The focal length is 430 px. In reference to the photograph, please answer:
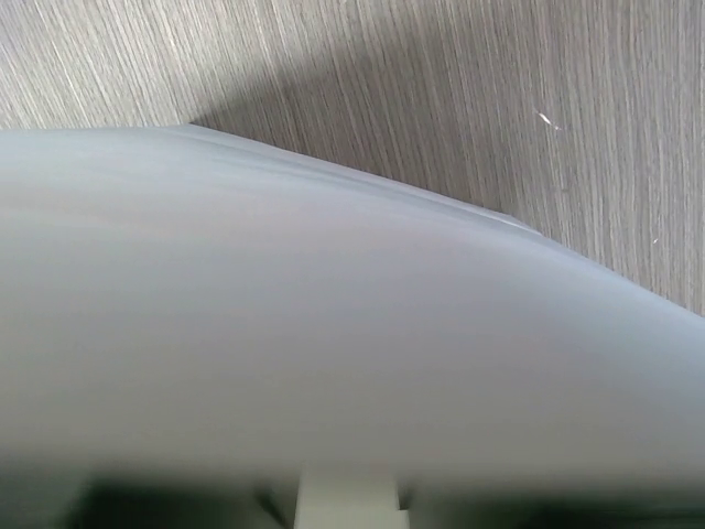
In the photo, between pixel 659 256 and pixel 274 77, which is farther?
pixel 659 256

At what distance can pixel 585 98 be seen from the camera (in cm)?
25.1

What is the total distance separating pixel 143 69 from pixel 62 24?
0.049m

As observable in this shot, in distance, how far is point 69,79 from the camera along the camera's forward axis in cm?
25.1

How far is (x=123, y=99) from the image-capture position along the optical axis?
25.4cm

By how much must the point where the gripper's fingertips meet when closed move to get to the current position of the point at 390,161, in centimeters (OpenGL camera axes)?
(2.5, 8.1, -11.5)

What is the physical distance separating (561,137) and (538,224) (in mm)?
54

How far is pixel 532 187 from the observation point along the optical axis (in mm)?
268

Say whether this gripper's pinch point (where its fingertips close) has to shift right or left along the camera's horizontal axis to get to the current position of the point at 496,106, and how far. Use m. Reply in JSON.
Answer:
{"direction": "right", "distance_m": 0.087}

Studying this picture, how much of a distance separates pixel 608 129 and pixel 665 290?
0.119m

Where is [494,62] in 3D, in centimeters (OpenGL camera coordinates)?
(8.0, 11.6, -24.6)

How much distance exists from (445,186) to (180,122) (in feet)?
0.546

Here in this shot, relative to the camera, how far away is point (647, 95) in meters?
0.250

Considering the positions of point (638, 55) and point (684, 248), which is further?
point (684, 248)

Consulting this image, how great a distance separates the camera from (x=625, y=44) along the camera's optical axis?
0.242 meters

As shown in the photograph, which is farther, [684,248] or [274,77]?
[684,248]

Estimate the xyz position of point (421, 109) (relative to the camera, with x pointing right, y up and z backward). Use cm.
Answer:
(4.0, 9.1, -25.4)

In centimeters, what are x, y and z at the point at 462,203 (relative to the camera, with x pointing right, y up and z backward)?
(6.8, 3.8, -27.2)

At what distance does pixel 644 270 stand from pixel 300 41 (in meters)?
0.263

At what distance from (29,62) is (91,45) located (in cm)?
3.9

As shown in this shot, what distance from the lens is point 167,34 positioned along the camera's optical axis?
24.3 cm

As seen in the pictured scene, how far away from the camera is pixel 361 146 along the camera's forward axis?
0.858 feet

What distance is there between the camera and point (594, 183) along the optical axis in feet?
0.876

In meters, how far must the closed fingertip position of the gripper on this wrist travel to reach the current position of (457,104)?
0.166
